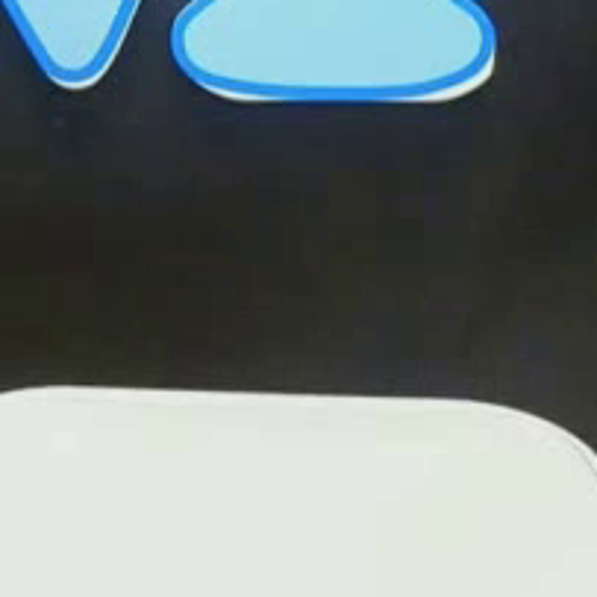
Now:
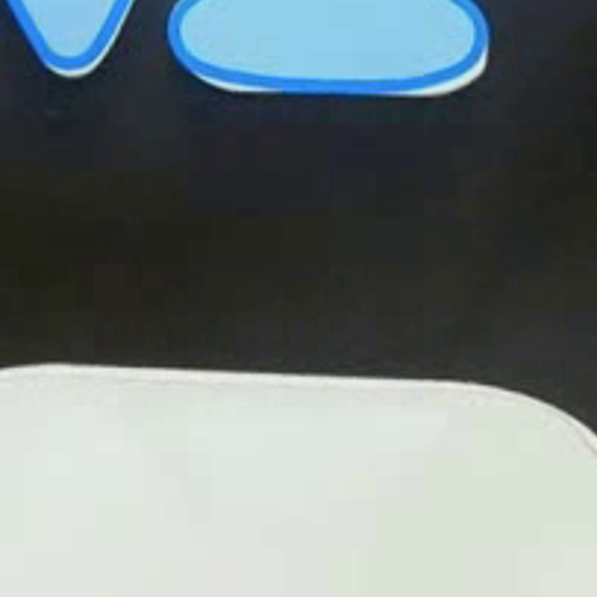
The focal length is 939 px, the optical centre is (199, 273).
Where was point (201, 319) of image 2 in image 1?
[212, 326]
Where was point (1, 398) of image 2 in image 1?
[13, 411]
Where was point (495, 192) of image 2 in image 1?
[505, 196]
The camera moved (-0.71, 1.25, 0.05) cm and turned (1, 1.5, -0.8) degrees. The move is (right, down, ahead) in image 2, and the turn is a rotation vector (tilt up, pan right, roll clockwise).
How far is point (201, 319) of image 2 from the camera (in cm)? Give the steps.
In image 1: (212, 326)
Lens distortion: too large to triangulate
Depth ~ 46.1 cm
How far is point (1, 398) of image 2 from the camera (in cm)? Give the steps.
In image 1: (13, 411)
Lens distortion: too large to triangulate
Depth ~ 27.4 cm
